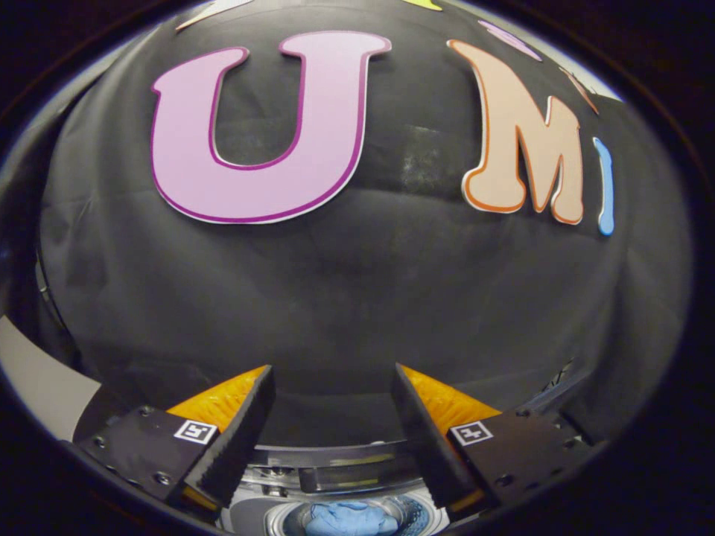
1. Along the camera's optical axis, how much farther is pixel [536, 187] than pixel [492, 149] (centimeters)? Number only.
3.4
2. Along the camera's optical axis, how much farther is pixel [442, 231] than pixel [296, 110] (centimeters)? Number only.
6.9
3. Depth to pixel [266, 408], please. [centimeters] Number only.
11.1
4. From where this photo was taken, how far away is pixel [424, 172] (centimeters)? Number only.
23.3
